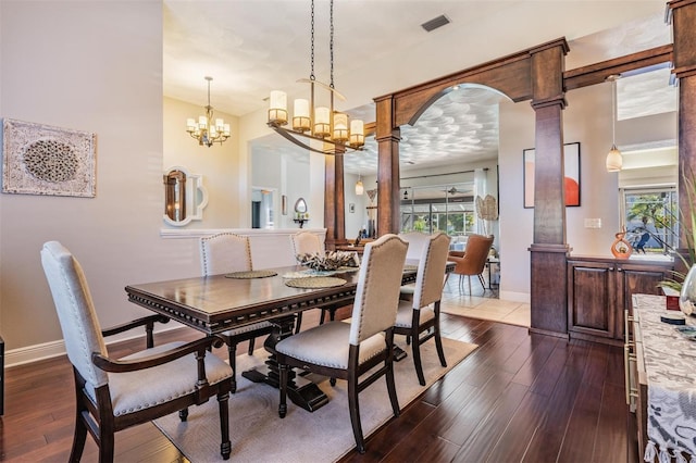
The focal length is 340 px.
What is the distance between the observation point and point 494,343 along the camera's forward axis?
123 inches

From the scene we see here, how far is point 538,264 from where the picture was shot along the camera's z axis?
3.41 m

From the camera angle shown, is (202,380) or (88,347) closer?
(88,347)

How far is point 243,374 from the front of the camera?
8.04 feet

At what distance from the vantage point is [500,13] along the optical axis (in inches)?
144

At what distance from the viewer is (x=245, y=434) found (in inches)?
70.1

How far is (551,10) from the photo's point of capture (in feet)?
11.0

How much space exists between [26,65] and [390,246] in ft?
11.1

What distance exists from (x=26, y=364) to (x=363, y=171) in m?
9.51

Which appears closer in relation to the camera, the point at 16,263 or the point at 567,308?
the point at 16,263

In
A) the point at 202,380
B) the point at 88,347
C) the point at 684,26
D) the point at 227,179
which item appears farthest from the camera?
the point at 227,179

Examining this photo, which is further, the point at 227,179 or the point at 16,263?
the point at 227,179

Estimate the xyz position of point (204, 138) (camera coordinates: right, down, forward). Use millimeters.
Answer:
(-2179, -1417, 5117)

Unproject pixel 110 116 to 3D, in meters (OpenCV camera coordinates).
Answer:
(-2.28, -1.10, 3.22)

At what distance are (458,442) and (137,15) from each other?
456cm

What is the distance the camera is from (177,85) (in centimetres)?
544

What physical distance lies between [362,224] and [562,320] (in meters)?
9.19

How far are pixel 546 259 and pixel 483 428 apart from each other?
2.14 m

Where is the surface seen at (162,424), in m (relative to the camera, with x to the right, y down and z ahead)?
(-1.03, 1.07, 1.86)

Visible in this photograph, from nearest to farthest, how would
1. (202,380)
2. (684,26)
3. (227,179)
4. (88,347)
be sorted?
(88,347) < (202,380) < (684,26) < (227,179)

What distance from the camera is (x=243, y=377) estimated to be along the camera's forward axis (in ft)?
8.00

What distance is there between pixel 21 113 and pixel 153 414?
2.91 metres

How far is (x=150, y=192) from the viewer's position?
349 centimetres
